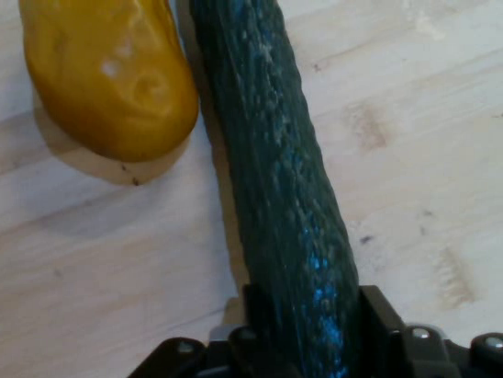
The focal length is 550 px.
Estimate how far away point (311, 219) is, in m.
0.167
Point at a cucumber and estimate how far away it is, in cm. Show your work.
Position in the image: (297, 253)
Edges: (237, 209), (331, 188)
Span in pixels = √((331 - 237)² + (209 - 188)²) = 96 px
Real span ≈ 3.1 cm
Distance = focal length · real span / span in pixels = 550 · 3.1 / 96 = 17.8 cm
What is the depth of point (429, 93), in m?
0.244
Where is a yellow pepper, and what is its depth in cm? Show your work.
Position in the image: (110, 73)
Edges: (33, 80), (193, 80)
Span in pixels = 193 - 33 = 160 px
Real span ≈ 5.8 cm
Distance = focal length · real span / span in pixels = 550 · 5.8 / 160 = 19.9 cm
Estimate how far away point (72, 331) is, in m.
0.220
